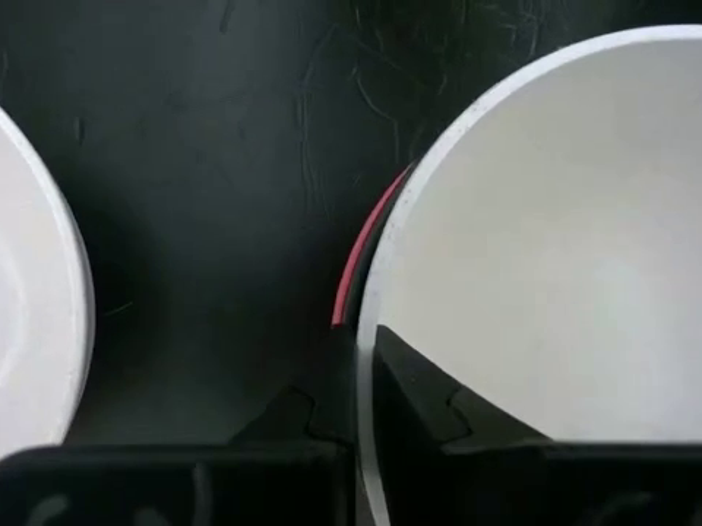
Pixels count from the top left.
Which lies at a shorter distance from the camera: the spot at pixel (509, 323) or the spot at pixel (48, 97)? The spot at pixel (509, 323)
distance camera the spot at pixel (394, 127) Around 19.9 centimeters
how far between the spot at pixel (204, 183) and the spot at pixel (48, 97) Around 6.5 centimeters
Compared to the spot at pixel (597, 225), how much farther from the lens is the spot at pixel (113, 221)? Around 3.6 centimeters
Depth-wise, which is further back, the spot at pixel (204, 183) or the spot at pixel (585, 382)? The spot at pixel (204, 183)
